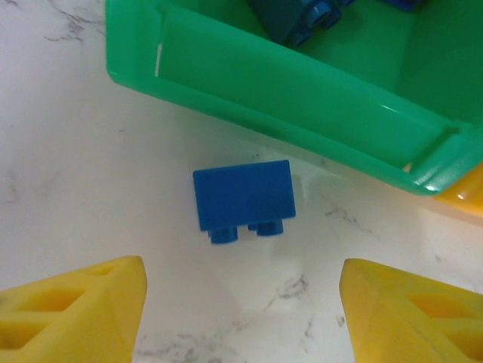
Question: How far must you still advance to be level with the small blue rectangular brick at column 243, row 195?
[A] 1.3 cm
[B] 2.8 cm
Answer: A

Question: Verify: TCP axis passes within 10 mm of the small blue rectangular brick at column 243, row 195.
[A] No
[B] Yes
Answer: A

